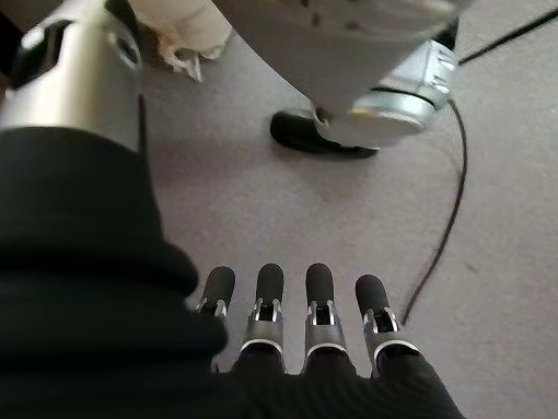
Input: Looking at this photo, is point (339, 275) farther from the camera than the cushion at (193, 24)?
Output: yes
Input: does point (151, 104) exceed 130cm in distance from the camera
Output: no
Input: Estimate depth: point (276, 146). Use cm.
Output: 57.4cm
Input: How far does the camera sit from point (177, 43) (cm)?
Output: 54.8cm
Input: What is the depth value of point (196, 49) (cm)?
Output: 55.0cm
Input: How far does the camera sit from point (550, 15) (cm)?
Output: 50.1cm
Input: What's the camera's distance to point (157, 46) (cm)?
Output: 56.4cm
